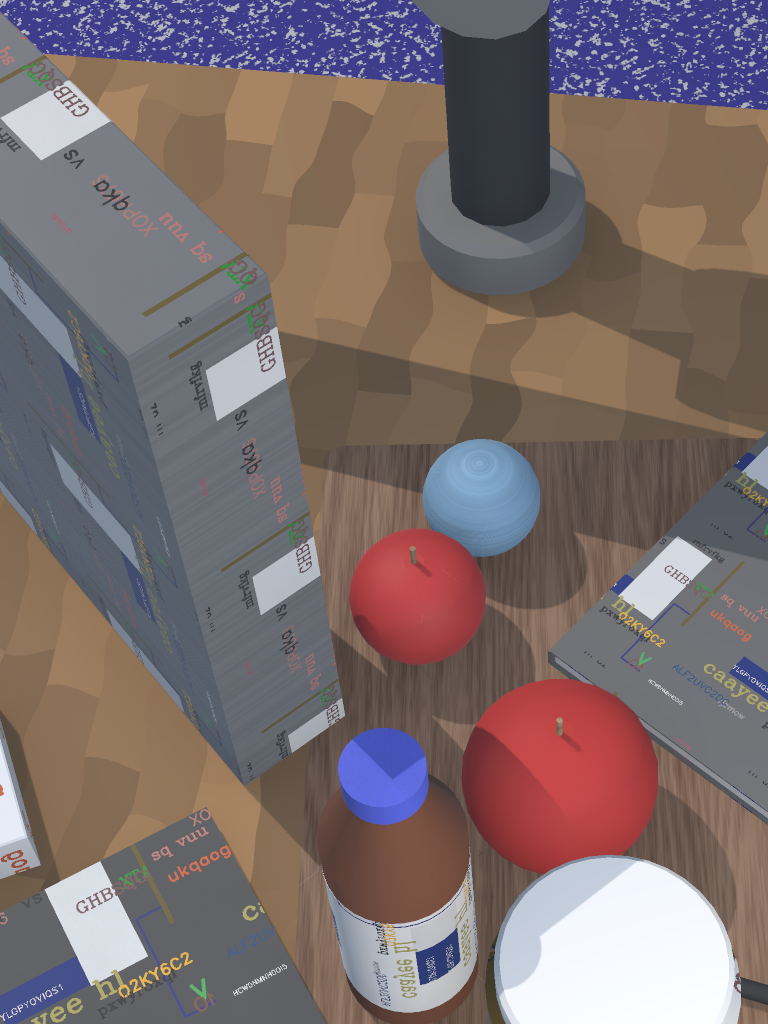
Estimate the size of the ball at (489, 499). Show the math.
Actual size ≈ 5.2 cm
Endpoints: (434, 464), (532, 527)
Apparent size = √((532 − 434)² + (527 − 464)²) = 117 px
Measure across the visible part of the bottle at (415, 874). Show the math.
Actual size ≈ 5.3 cm
Endpoints: (325, 882), (471, 870)
Apparent size = √((471 − 325)² + (882 − 870)²) = 146 px
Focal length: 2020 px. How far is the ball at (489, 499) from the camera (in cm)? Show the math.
Distance = focal length × actual size / apparent size = 2020 × 5.2 / 117 = 89.8 cm
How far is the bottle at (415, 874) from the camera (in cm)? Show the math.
Distance = focal length × actual size / apparent size = 2020 × 5.3 / 146 = 73.3 cm
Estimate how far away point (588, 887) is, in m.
0.715
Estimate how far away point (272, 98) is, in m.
1.113
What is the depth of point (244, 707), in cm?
82.4
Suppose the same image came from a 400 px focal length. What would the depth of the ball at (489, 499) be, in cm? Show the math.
Distance = focal length × actual size / apparent size = 400 × 5.2 / 117 = 17.8 cm
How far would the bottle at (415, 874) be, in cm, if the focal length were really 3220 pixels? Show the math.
Distance = focal length × actual size / apparent size = 3220 × 5.3 / 146 = 116.9 cm
